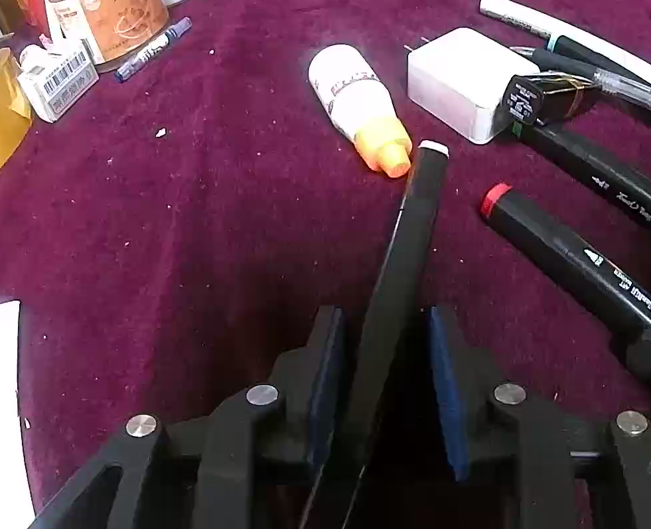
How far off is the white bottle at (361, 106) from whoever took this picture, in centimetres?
around 15.2 cm

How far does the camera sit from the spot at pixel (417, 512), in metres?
around 0.100 m

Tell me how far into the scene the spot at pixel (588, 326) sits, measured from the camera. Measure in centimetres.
around 11.5 cm

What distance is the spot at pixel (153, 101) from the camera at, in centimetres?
around 20.6 cm

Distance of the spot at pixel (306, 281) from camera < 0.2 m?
yes

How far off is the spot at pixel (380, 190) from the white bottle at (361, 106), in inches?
around 1.4 in

